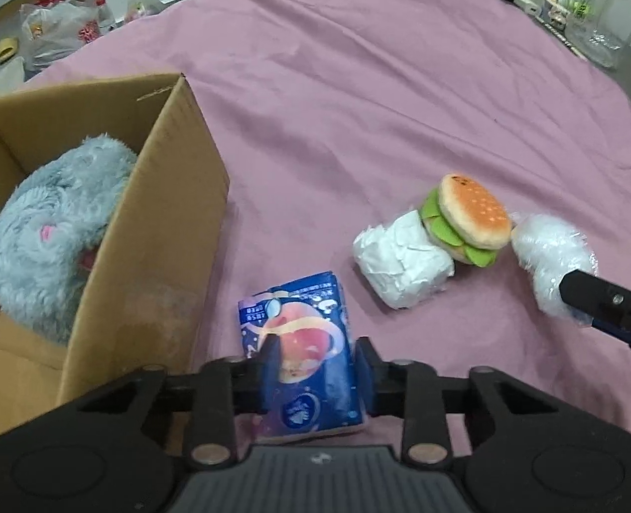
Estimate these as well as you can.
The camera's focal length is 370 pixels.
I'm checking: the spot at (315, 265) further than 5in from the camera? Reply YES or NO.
YES
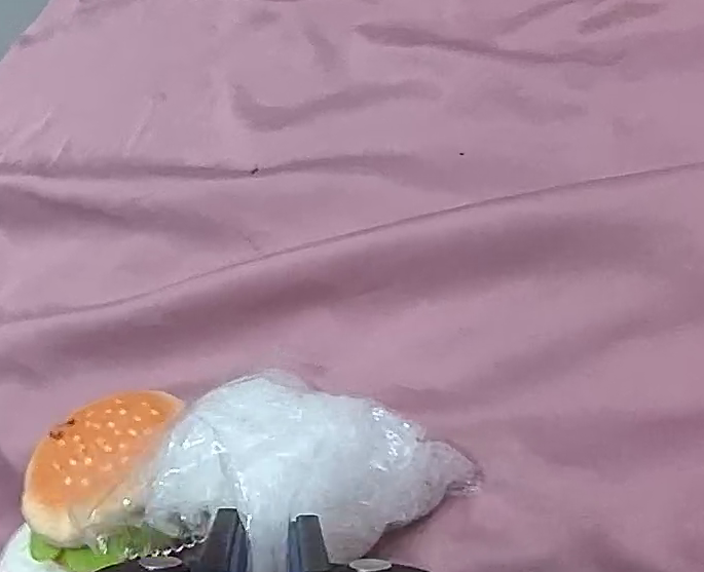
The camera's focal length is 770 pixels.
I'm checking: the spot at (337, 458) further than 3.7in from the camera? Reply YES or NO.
YES
